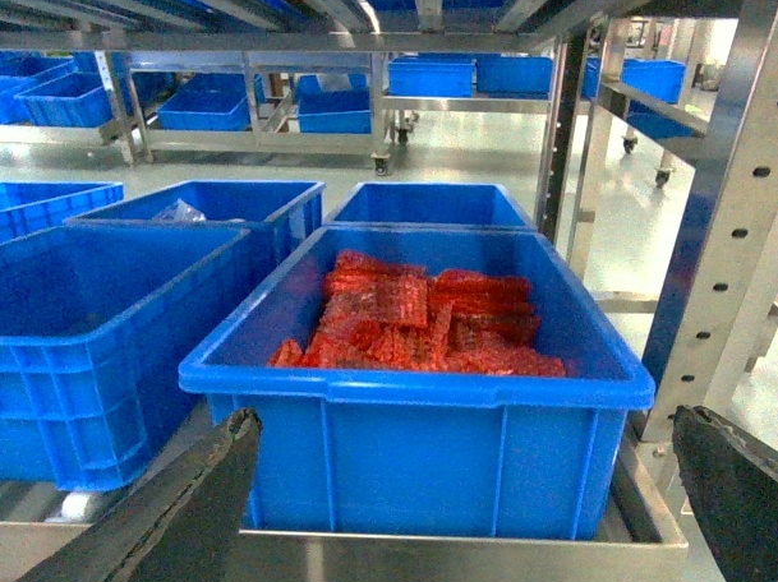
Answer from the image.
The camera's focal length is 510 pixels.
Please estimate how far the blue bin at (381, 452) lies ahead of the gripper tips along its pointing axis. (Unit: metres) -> 0.206m
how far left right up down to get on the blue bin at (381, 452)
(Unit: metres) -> 0.040m to the left and 0.215m down
